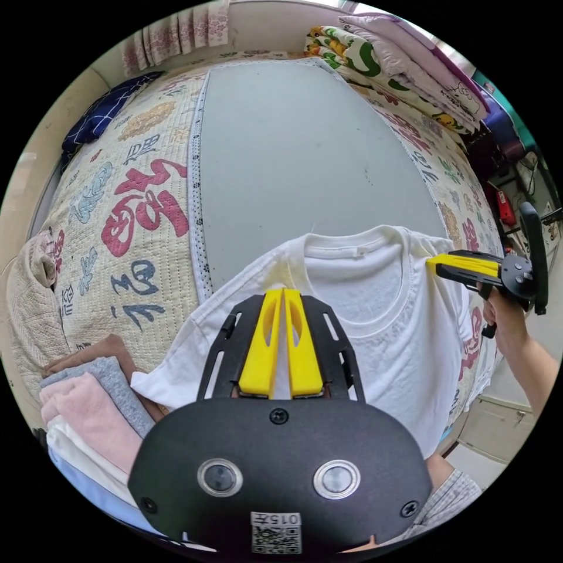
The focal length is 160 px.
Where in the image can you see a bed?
[134, 193]

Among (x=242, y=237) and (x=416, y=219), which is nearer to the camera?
(x=242, y=237)

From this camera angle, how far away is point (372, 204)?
0.219 m

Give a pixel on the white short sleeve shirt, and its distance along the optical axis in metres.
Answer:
(375, 329), 0.202 metres

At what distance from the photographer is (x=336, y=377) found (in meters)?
0.063

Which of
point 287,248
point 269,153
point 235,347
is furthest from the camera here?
point 269,153

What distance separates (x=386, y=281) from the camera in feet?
0.684

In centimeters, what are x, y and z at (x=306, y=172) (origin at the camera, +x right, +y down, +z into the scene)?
(3.6, -17.2, 21.0)

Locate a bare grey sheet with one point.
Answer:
(300, 147)

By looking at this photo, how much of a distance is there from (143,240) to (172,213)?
0.059 m

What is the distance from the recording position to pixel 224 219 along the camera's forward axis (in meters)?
0.193

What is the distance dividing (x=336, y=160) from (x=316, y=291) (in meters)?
0.224

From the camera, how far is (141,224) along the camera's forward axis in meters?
0.188

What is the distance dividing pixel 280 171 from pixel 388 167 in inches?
8.96

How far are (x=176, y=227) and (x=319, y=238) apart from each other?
7.96 inches

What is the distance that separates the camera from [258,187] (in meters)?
0.201

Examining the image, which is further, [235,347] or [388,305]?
[388,305]

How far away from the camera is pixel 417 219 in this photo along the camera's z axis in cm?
23.3

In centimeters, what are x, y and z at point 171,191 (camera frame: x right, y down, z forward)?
(-17.6, -15.1, 19.8)

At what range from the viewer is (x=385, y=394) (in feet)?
0.648
